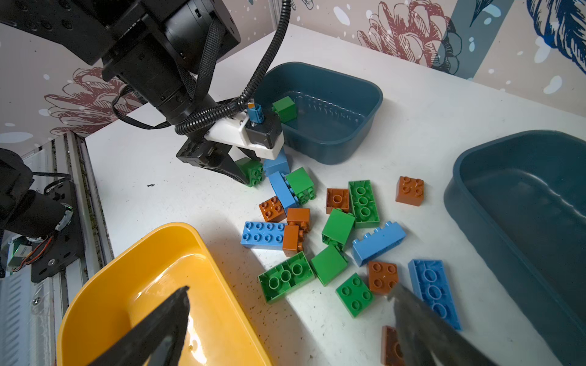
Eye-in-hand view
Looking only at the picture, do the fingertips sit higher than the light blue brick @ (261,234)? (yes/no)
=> No.
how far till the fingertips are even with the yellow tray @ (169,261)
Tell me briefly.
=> About 15.7 cm, forward only.
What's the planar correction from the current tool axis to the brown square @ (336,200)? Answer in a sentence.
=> To line the gripper up with the brown square @ (336,200) in its own frame, it should move 7.0 cm to the right and 7.9 cm down.
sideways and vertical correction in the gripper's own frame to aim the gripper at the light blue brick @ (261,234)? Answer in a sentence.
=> Move the gripper 4.1 cm to the left and 10.9 cm down.
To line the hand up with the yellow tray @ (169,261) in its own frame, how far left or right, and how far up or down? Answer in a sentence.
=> The sideways and vertical offset from the gripper's axis to the yellow tray @ (169,261) is 17.5 cm to the left and 14.7 cm down.
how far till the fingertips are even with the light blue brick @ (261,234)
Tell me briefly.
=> About 16.7 cm, forward only.
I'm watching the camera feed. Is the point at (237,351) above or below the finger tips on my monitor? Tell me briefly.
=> In the frame, the point at (237,351) is below the finger tips.
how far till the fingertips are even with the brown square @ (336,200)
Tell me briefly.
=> About 20.2 cm, forward only.
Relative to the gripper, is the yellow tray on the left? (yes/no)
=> yes
